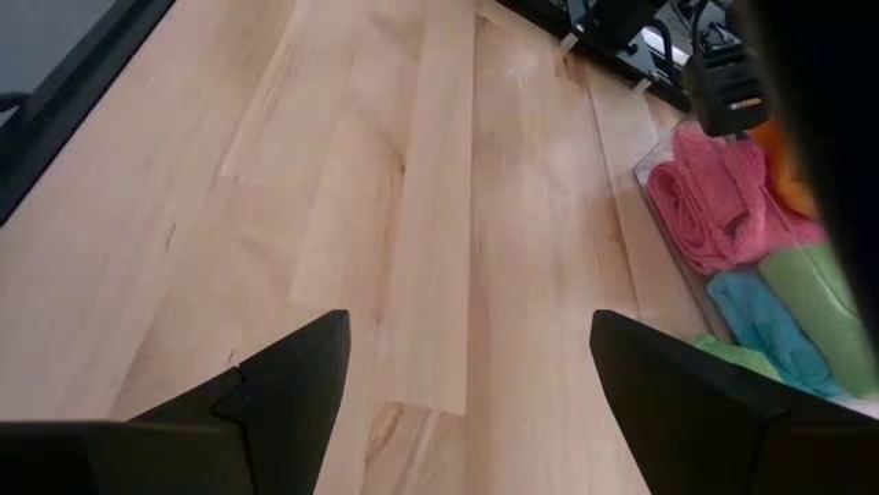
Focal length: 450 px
Assume the pink towel @ (728, 226) stays where it is. Does the gripper need to move right to align with it?
yes
quick one: gripper goes right, does it move toward the green towel @ (751, 356)?
yes
vertically in the picture, does the green towel @ (751, 356) go down or up to reach the pink towel @ (728, 226)?
up
